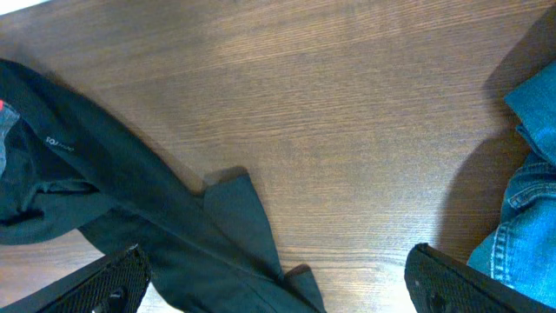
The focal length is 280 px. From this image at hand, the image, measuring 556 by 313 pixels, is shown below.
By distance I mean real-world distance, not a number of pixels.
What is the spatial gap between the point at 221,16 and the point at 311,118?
7.14 inches

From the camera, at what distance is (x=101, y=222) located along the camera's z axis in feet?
1.421

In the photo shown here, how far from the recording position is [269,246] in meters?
0.369

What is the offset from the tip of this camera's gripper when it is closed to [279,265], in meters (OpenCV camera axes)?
(0.005, 0.109, 0.273)

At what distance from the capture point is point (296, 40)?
35.0cm

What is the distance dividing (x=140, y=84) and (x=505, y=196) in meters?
0.472

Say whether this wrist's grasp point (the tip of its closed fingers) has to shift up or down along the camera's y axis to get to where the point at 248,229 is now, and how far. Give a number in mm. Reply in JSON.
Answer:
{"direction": "down", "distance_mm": 63}

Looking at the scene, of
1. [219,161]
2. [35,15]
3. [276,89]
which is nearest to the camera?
[276,89]

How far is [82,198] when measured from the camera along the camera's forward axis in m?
0.409

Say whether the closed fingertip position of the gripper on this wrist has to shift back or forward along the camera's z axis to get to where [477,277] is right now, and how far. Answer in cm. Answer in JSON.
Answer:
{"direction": "back", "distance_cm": 2.7}

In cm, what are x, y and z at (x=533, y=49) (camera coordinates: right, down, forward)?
(26.7, -10.9, 28.9)

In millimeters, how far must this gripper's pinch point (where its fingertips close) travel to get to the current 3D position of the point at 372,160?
268

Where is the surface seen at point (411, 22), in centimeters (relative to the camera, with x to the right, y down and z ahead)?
(15.4, -15.1, 31.7)

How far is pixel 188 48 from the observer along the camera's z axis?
0.387m

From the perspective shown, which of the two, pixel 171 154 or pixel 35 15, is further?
pixel 35 15

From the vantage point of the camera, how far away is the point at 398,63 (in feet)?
1.057

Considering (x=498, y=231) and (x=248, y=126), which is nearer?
(x=498, y=231)

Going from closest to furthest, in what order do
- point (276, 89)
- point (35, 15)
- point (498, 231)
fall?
point (498, 231) → point (276, 89) → point (35, 15)

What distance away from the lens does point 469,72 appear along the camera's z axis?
305mm

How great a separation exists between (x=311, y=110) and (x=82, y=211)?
1.189ft

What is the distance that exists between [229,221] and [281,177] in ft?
0.306

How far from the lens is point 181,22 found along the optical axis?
15.26 inches

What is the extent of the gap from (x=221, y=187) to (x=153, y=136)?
0.129m

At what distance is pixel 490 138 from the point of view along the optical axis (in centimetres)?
30.3

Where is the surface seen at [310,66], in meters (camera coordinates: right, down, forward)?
(0.043, -0.110, 0.347)

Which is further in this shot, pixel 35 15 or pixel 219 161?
pixel 35 15

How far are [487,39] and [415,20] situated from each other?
0.077 m
